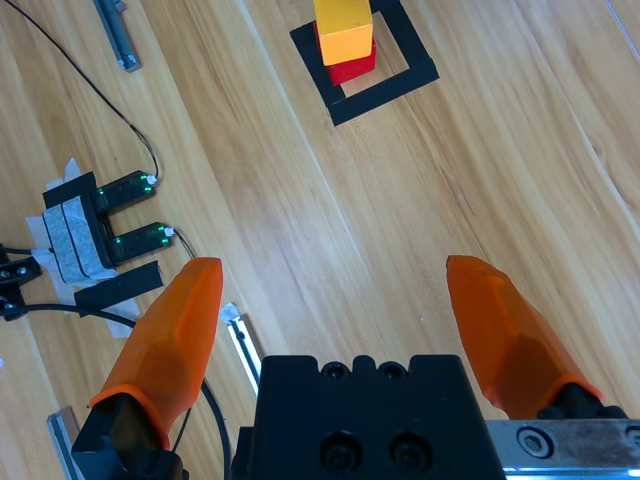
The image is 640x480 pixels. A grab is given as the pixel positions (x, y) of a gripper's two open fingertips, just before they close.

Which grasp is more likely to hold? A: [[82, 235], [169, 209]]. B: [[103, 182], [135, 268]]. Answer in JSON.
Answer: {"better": "B", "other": "finger_hits_object"}

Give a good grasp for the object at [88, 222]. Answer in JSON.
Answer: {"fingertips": [[100, 184], [130, 272]]}

